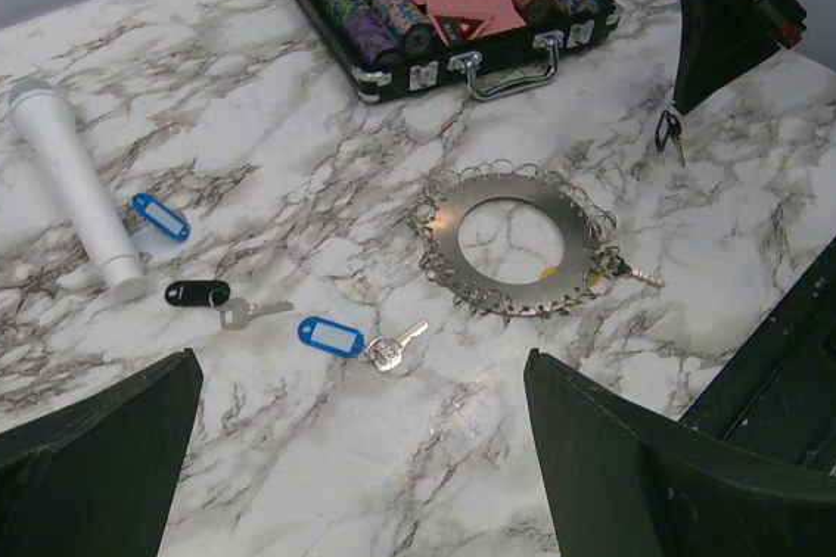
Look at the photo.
Prompt: Suppose the smooth white cylinder at [43, 117] got nudged directly toward the black-tagged key at [186, 293]. Would it move to the left or right in the image? Answer in JSON.
Response: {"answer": "right"}

Prompt: If the image were flipped vertically, which would be further left, the black-tagged key at [186, 293] or the smooth white cylinder at [43, 117]? Answer in JSON.
Response: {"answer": "the smooth white cylinder"}

Prompt: To drag the blue-tagged key at [170, 221] toward the middle of the image, which side of it do you hold, right or left? Answer in JSON.
Response: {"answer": "right"}

Prompt: If the gripper is at the image centre, which way, left or right, must it move in the image to get away from the blue-tagged key at [170, 221]? Answer in JSON.
Response: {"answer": "right"}

